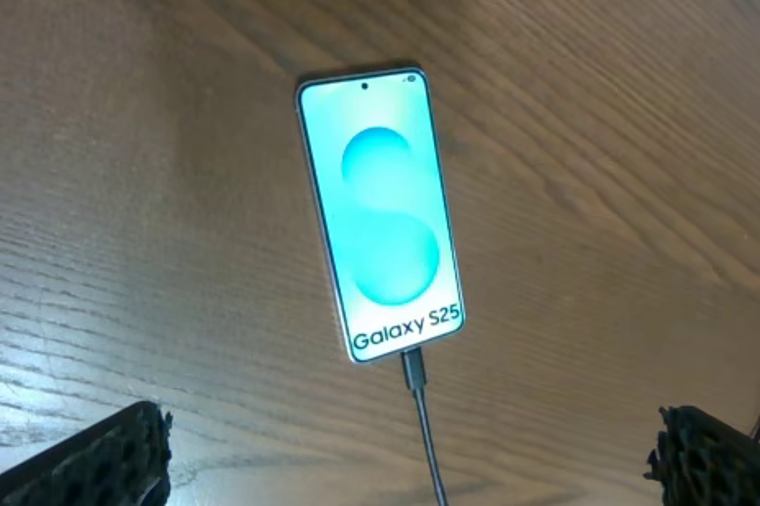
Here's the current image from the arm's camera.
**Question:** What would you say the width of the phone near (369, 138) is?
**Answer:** 6.9 centimetres

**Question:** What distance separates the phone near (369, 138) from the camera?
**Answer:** 26.7 centimetres

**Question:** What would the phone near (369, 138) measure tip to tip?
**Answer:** 14.4 centimetres

